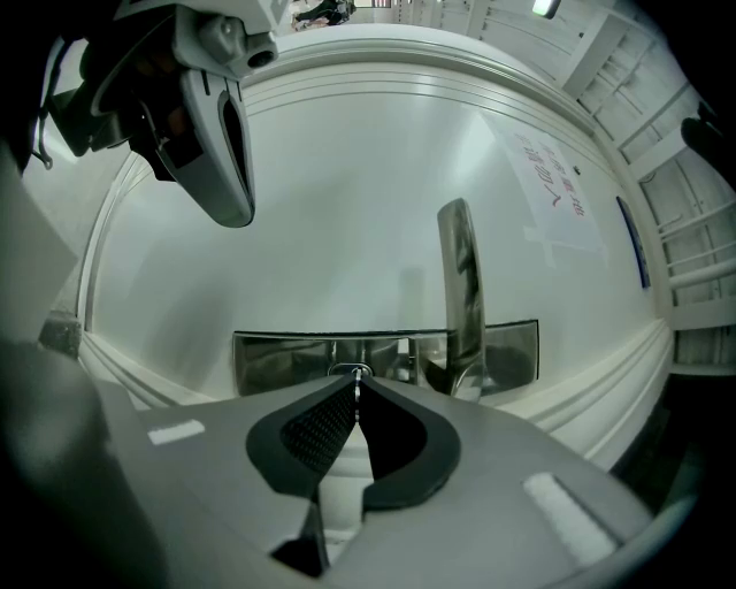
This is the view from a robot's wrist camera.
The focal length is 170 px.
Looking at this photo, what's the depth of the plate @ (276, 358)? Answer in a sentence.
Relative to the camera, the plate @ (276, 358) sits at a depth of 14.7cm.
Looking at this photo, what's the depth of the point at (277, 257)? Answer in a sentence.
Relative to the camera, the point at (277, 257) sits at a depth of 17.0cm.
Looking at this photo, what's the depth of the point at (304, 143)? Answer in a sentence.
Relative to the camera, the point at (304, 143) sits at a depth of 20.0cm.
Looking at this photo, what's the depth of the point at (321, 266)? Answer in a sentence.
Relative to the camera, the point at (321, 266) sits at a depth of 16.7cm.
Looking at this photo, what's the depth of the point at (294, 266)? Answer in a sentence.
Relative to the camera, the point at (294, 266) sits at a depth of 16.8cm.
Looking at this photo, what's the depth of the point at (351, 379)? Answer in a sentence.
Relative to the camera, the point at (351, 379) sits at a depth of 9.7cm.
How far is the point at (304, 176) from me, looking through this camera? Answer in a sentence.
From the look of it, the point at (304, 176) is 18.8cm from the camera.
